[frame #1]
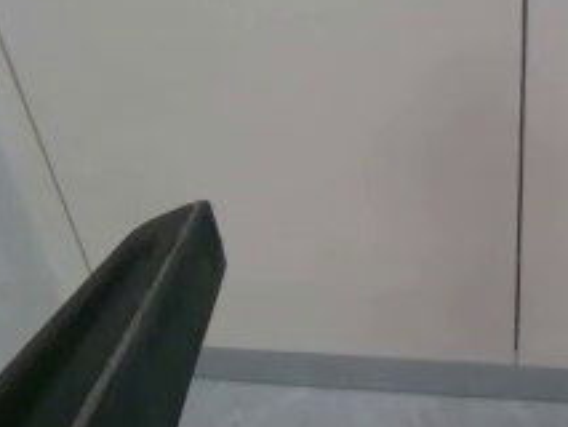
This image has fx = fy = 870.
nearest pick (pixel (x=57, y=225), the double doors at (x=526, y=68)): double doors at (x=526, y=68)
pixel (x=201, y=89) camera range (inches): 28
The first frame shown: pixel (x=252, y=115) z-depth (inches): 28
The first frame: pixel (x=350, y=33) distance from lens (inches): 26
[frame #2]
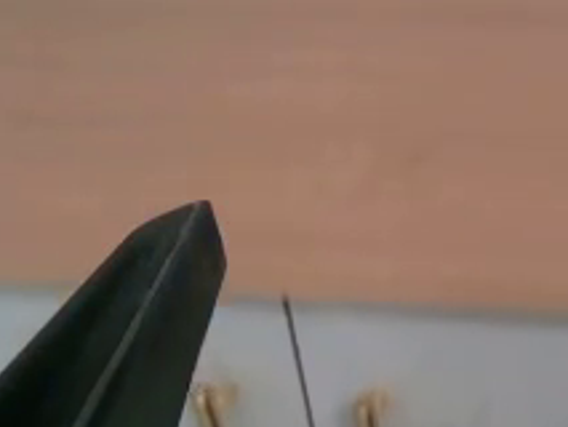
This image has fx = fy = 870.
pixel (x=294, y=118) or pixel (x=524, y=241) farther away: pixel (x=294, y=118)
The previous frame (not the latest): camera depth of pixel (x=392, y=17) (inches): 25
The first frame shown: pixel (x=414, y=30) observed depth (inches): 25
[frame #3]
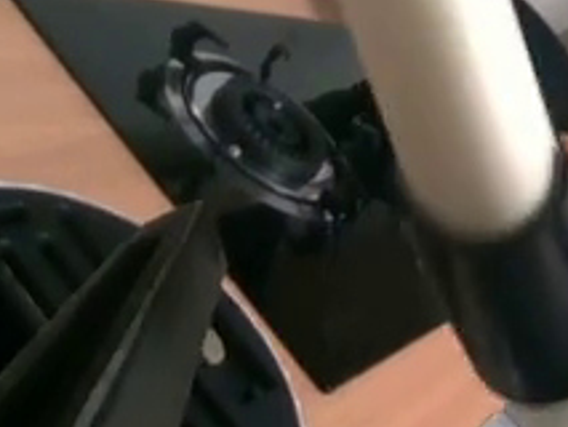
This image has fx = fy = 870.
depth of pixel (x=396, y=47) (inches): 3
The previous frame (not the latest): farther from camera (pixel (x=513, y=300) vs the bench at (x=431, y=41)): bench at (x=431, y=41)
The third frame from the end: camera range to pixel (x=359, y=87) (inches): 27
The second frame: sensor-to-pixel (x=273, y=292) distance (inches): 15
